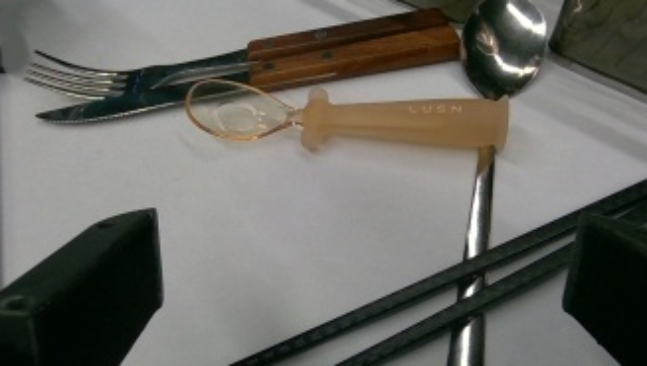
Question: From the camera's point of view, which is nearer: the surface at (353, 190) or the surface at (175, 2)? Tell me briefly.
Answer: Looks like the surface at (353, 190).

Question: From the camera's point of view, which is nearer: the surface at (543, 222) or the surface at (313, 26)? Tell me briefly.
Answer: Looks like the surface at (543, 222).

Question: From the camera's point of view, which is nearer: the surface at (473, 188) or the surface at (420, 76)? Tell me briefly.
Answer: Looks like the surface at (473, 188).

